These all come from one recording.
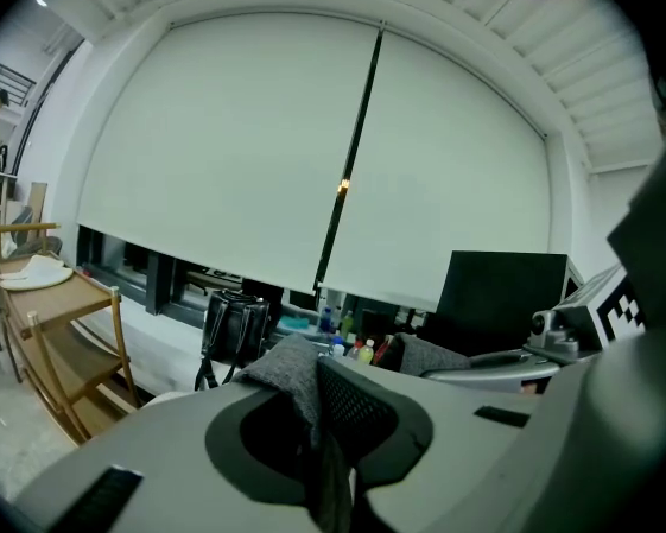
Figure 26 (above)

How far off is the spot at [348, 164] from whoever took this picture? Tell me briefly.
688 mm.

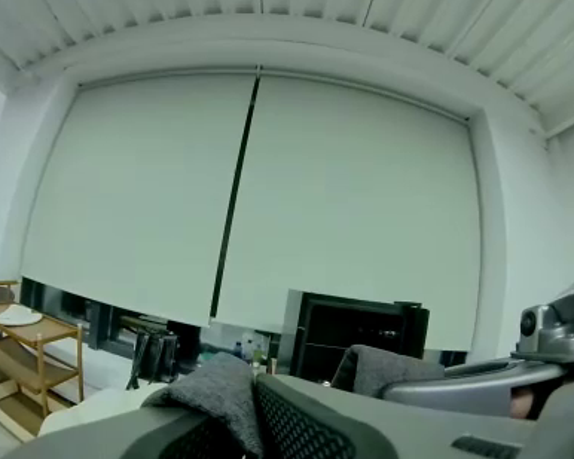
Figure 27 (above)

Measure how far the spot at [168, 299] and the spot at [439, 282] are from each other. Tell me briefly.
Best guess: 1651 mm.

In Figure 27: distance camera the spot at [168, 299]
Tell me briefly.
Somewhere near 1109 mm.

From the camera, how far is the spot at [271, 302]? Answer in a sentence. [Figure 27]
The spot at [271, 302] sits about 1164 mm away.

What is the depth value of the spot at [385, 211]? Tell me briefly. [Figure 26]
Around 728 mm.

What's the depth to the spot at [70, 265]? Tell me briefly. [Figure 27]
Roughly 1089 mm from the viewpoint.

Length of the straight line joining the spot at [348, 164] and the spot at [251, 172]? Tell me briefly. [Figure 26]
approx 400 mm

